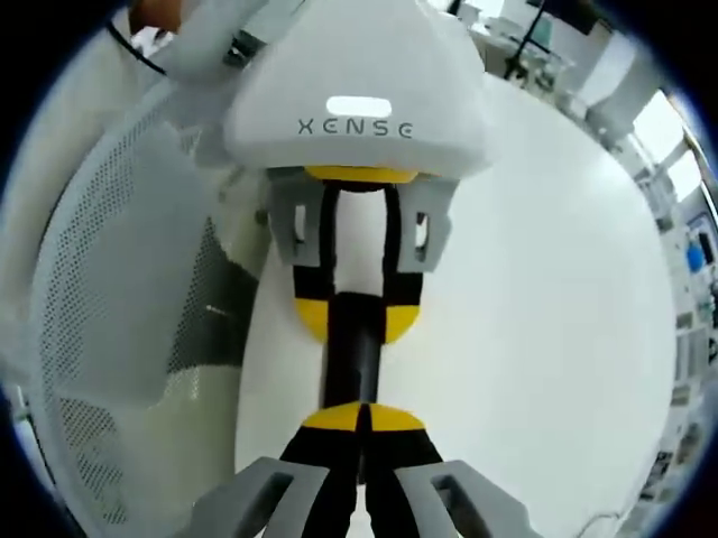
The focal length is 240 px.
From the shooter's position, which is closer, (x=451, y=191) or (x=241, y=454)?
(x=451, y=191)

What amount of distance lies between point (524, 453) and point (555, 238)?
0.26 meters

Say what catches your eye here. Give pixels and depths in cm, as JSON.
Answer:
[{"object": "white table", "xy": [539, 293], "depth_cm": 20.0}]

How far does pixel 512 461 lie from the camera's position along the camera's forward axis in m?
0.15

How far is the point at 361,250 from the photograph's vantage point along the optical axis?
0.657 feet

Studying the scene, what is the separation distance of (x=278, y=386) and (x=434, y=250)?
150mm

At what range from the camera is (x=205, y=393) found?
0.604 ft

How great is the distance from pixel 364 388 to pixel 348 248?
114 mm

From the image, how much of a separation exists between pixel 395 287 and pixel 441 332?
2.97 inches

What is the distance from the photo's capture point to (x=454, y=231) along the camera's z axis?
0.21m

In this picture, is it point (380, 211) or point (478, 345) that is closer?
point (478, 345)

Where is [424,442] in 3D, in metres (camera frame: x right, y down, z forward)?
(0.022, 0.054, 0.068)

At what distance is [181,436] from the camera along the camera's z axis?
160 mm

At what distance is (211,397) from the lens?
184mm

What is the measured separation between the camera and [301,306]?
14.9 cm

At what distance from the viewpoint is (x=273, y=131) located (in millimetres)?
34

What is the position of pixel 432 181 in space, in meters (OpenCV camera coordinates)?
(0.034, -0.050, 0.101)

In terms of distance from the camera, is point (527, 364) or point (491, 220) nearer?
point (527, 364)
